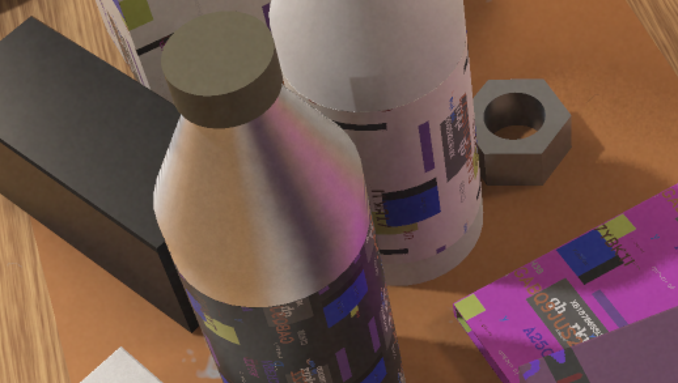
Question: Looking from the camera, how much further away is the point at 66,73 than the bottle seen at 278,252? [inches]
Answer: About 6.4 inches.

Question: Taking the point at 172,235 as the closer one, how much farther is the nut seen at 526,111? [inches]
Answer: The gap is 6.6 inches.

Question: How much is the distance from the bottle seen at 278,252 to the block seen at 73,152? [inches]
Answer: My estimate is 6.4 inches.

Question: is the camera less than 8.7 inches away from the block seen at 73,152
(Y/N)
Answer: N.

Question: How far does the point at 246,297 lie from the point of view of this shot? [inches]
Answer: It's 15.8 inches away.

Question: i need the depth for the point at 203,354
[inches]
Answer: The point at 203,354 sits about 20.8 inches away.

Question: Report the depth value at the point at 597,271. [inches]
Answer: Maybe 20.3 inches.

Question: Check whether the distance from the camera to the point at 573,303 is below 30 inches. (Y/N)
Answer: Y.

